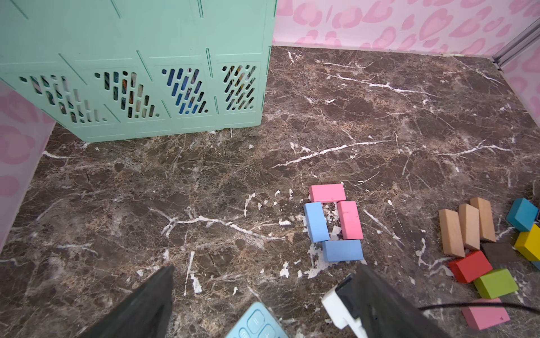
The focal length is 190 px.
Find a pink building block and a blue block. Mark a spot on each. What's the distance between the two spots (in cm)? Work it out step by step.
Pink building block: at (482, 318), depth ≈ 28.6 cm
Blue block: at (340, 250), depth ≈ 30.2 cm
Difference across the image ≈ 22.9 cm
Depth difference = 30.2 − 28.6 = 1.6 cm
Total distance = √(difference across the image² + depth difference²) = √(22.9² + 1.6²) = 23.0 cm
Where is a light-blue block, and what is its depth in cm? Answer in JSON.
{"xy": [315, 221], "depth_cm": 31.6}
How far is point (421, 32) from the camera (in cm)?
52.5
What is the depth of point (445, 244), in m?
0.333
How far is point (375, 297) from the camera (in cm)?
7.9
